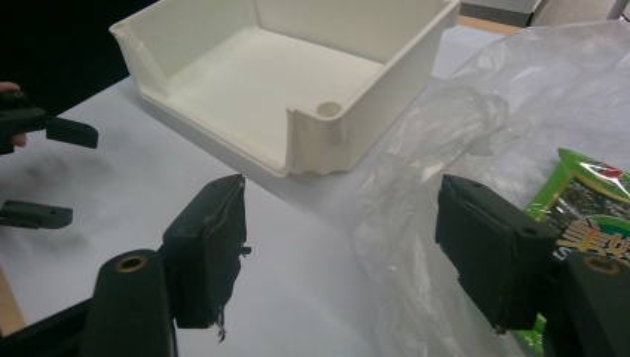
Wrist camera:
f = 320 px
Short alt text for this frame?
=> Open gripper over a white table
Guess how far the shallow white plastic tray at (297, 82) is from the lens.
=> 36.1 centimetres
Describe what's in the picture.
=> A wrist view shows black gripper fingers over a white tabletop with an off-white plastic bin, a clear plastic bag and a green snack packet, plus part of another black gripper at the left.
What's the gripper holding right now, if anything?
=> Nothing
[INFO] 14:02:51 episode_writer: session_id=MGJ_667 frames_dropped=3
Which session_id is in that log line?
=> The session_id is MGJ_667.
